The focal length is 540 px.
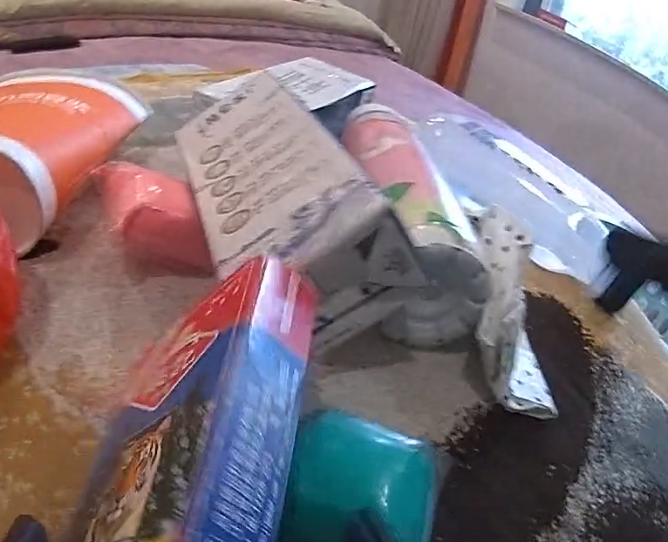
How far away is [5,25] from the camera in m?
1.134

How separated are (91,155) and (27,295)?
66 mm

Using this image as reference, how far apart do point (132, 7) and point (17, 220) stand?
144.7cm

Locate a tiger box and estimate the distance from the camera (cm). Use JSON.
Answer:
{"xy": [200, 472], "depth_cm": 8.1}

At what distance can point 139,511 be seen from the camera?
8.2 cm

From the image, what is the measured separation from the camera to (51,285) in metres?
0.177

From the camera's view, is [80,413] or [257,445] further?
[80,413]

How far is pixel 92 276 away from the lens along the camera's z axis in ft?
0.612

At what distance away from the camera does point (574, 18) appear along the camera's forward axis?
2.070m

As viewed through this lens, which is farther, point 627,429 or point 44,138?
point 627,429

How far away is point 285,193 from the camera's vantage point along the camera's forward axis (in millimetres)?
163

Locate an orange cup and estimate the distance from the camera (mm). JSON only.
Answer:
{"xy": [51, 141], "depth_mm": 180}

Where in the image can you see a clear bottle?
(522, 176)

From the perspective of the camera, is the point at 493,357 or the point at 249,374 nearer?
the point at 249,374

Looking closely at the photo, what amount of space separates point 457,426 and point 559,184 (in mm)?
187

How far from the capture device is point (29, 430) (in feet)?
0.419

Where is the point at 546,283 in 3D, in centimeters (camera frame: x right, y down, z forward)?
(12.2, 0.2, 29.2)

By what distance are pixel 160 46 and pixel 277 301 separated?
1398mm

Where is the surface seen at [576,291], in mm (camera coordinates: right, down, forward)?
(147, 5, 300)

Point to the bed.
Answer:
(112, 63)

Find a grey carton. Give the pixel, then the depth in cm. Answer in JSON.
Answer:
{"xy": [278, 176], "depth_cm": 17.2}

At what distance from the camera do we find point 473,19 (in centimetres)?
228.9
